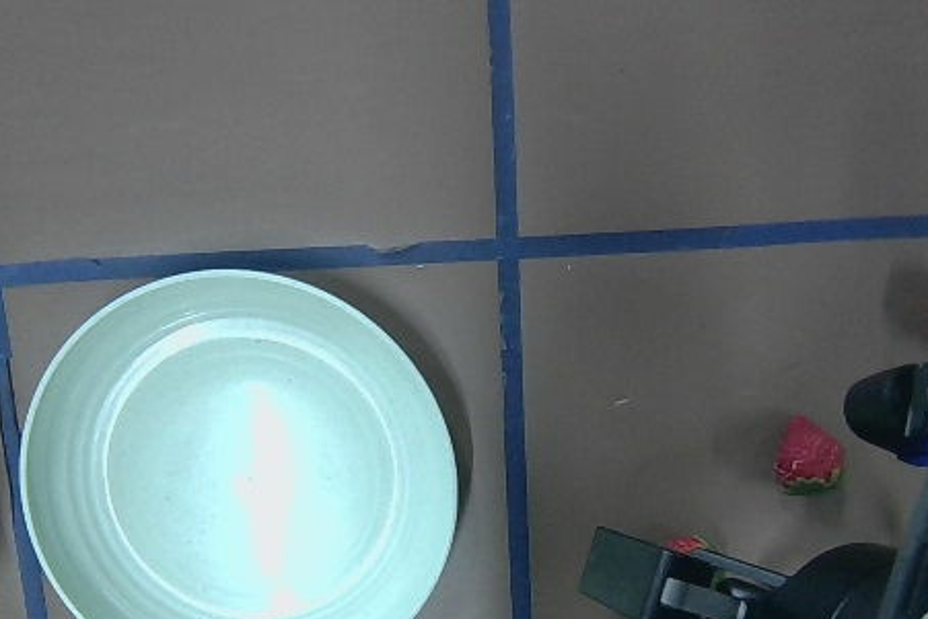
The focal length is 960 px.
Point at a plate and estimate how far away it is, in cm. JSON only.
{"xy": [241, 484], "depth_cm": 45.8}
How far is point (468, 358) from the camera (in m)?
0.451
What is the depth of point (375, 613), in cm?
45.7
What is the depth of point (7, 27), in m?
0.422
